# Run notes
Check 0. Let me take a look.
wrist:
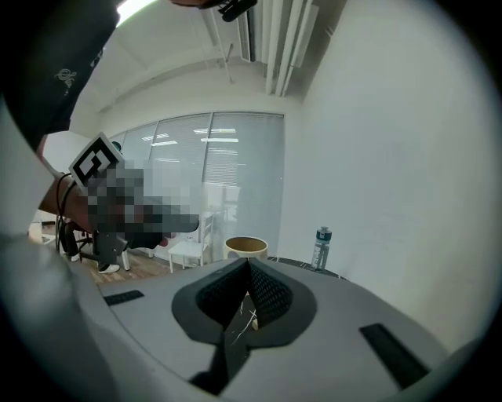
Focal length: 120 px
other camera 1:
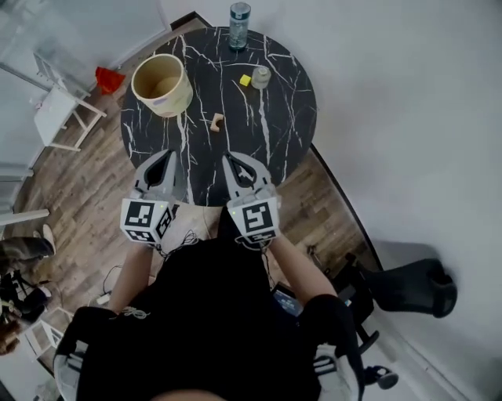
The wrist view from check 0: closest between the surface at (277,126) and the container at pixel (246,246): container at pixel (246,246)
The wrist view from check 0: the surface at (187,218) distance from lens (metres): 0.15
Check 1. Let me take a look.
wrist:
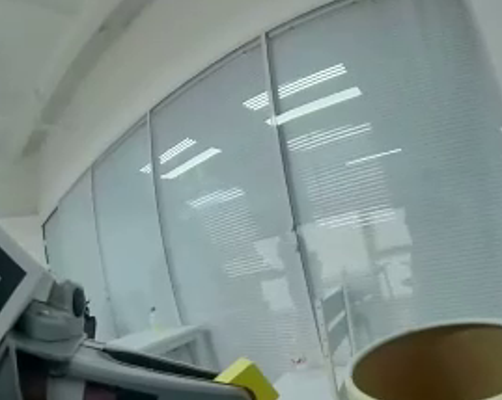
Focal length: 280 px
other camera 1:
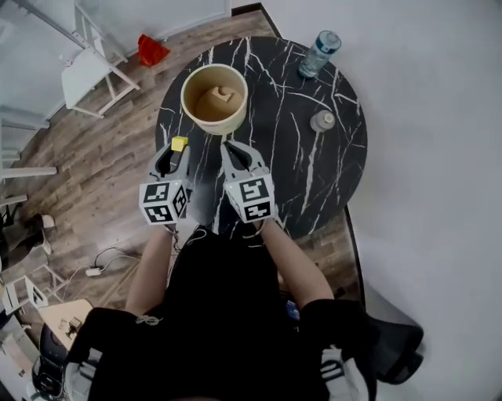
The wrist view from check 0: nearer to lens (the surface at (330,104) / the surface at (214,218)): surface at (330,104)
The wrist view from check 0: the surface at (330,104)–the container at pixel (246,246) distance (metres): 1.35
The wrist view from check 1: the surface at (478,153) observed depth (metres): 0.95
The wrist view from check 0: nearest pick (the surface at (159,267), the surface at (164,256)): surface at (159,267)
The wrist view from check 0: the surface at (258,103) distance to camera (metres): 1.49
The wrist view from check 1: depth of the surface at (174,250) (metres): 2.11
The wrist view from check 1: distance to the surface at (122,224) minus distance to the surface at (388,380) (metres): 2.32
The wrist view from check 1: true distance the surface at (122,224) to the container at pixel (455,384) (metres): 2.67
